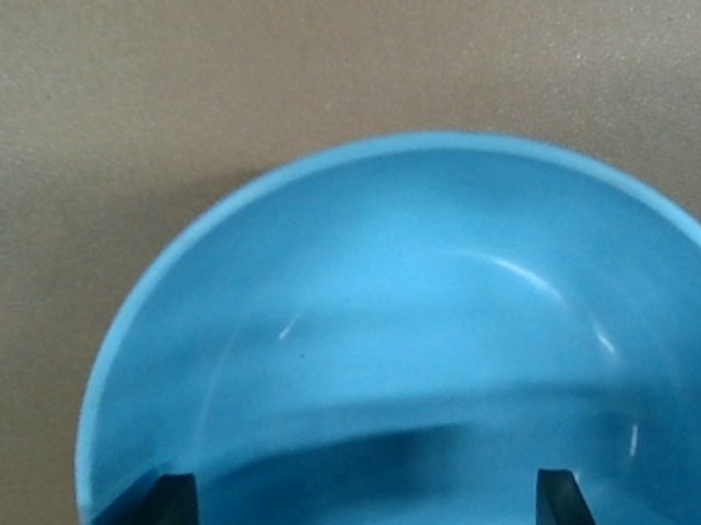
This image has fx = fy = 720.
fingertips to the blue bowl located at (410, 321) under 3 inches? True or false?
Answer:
true
